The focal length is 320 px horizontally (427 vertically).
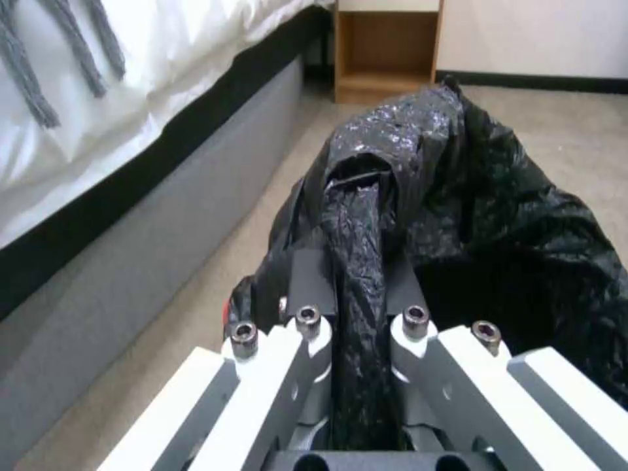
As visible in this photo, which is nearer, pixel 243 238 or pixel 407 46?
pixel 243 238

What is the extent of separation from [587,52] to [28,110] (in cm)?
178.6

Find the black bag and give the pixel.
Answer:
(356, 261)

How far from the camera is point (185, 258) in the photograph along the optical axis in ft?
2.143

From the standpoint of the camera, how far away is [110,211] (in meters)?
0.465

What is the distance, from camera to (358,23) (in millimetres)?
1494

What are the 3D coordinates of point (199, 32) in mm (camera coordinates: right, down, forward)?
(-191, -256, 528)

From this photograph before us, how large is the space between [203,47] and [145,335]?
40.2 centimetres

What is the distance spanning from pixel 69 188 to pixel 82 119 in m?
0.067

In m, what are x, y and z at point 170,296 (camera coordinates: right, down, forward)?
(-0.288, 0.088, 0.637)

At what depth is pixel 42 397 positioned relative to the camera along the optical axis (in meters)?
0.452

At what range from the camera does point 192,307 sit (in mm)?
636

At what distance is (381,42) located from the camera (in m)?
1.494

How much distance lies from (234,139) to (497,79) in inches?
50.63

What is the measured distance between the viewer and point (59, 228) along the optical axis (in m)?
0.392

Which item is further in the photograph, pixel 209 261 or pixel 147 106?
pixel 209 261

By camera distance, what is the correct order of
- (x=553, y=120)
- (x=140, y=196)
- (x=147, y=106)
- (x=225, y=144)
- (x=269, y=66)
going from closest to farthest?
(x=147, y=106)
(x=140, y=196)
(x=225, y=144)
(x=269, y=66)
(x=553, y=120)

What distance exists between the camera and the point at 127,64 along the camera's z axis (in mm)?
379
